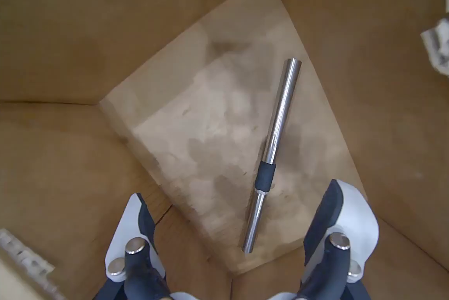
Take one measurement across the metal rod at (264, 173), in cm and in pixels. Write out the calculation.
True size ≈ 23.7 cm
Opposite edges: (245, 253), (293, 58)
Size in pixels = √((293 - 245)² + (253 - 58)²) = 201 px
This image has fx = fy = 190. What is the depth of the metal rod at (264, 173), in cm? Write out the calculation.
Depth = focal length · true size / size in pixels = 190 · 23.7 / 201 = 22.4 cm
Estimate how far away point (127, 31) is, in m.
0.14
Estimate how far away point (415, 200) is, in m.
0.14
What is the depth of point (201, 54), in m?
0.19
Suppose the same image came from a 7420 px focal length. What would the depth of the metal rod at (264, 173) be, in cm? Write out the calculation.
Depth = focal length · true size / size in pixels = 7420 · 23.7 / 201 = 874.9 cm
